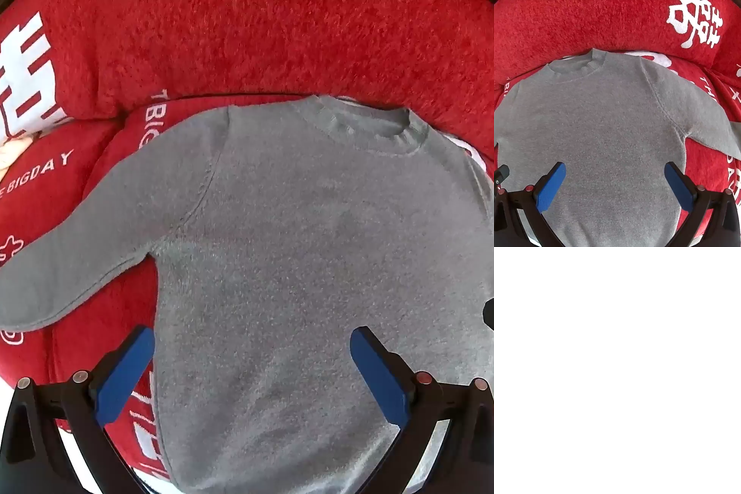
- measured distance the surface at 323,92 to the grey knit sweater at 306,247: 202 mm
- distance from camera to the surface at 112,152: 258 mm
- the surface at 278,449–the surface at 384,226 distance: 210 mm
